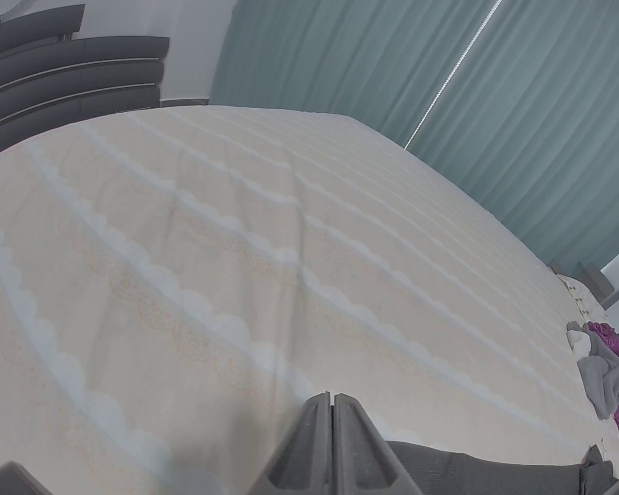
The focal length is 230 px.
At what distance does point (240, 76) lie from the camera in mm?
1598

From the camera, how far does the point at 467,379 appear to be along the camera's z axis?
0.159 m

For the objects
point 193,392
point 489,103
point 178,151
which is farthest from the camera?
point 489,103

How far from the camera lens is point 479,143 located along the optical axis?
110.6 centimetres

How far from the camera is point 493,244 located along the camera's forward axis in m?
0.529

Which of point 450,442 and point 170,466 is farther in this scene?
point 450,442

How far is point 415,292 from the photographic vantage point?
22.4 cm

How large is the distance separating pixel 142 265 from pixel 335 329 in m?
0.141

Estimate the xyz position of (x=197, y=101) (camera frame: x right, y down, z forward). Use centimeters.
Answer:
(-93.3, -122.1, 168.6)

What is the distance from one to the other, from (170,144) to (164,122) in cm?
8.9

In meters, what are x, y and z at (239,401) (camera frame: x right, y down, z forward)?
(-0.038, 0.078, 0.101)

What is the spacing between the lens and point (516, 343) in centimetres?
23.0

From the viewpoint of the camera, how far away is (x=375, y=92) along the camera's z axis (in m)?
1.269

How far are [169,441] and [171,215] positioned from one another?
0.534ft

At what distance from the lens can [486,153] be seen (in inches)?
43.56

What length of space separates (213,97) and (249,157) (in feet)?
6.691

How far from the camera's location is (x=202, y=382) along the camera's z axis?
10.2 cm

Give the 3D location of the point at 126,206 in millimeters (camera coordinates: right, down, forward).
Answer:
(-156, -40, 170)

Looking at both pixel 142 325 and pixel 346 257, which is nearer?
pixel 142 325

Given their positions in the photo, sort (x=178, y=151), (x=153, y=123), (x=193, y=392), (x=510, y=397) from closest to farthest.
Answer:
(x=193, y=392)
(x=510, y=397)
(x=178, y=151)
(x=153, y=123)

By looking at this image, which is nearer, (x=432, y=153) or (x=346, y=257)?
(x=346, y=257)

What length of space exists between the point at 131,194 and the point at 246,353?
17.8 centimetres

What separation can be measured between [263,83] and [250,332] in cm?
193.9
